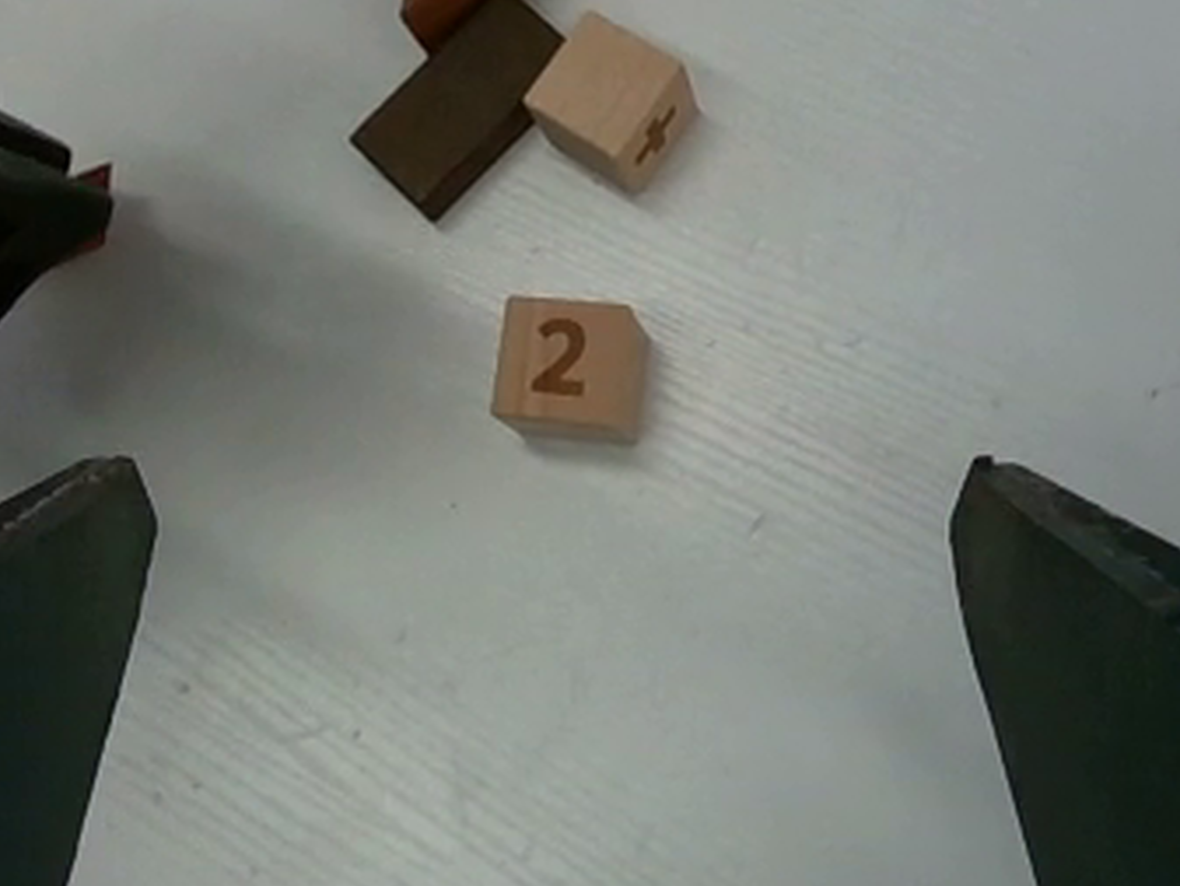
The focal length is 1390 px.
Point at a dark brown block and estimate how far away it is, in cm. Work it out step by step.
Position in the image: (439, 131)
Edge pixels: (390, 180), (543, 26)
Apparent size = √((543 − 390)² + (180 − 26)²) = 217 px
True size ≈ 5.7 cm
Distance from the camera = focal length × true size ÷ apparent size = 1390 × 5.7 ÷ 217 = 36.5 cm
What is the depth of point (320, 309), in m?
0.373
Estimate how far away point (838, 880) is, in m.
0.312
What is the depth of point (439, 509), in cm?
35.3
